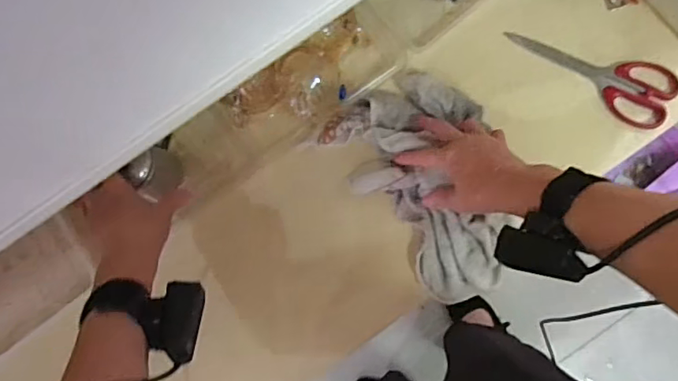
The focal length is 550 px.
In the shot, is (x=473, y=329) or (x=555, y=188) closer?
(x=555, y=188)

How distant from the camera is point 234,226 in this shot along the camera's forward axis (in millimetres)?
647

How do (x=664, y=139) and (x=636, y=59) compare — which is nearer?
(x=636, y=59)

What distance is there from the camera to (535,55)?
2.223ft

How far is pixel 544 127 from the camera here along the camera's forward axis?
661 mm

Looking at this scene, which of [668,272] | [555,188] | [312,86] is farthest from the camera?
[312,86]

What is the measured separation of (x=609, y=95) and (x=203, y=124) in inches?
19.36

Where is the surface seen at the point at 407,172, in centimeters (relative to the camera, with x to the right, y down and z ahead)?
(7.8, -2.0, 63.1)

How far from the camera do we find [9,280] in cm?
69.8

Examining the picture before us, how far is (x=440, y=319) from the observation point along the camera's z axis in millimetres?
1332

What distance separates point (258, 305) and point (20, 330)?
32.2cm

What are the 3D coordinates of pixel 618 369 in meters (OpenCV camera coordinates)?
(0.668, 0.429, 1.312)

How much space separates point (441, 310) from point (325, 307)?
743 millimetres

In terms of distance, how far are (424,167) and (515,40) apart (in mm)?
218

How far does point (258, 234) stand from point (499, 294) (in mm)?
863

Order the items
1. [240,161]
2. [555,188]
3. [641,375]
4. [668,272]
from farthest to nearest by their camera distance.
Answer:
[641,375]
[240,161]
[555,188]
[668,272]

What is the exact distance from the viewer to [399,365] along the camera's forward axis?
1.322 meters

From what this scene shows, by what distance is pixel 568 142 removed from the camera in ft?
2.148

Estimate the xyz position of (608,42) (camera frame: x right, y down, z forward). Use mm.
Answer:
(324, -179, 661)

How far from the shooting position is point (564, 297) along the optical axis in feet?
4.166

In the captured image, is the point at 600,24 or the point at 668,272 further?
the point at 600,24

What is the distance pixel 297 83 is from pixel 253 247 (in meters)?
0.199

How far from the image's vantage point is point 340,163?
676 millimetres
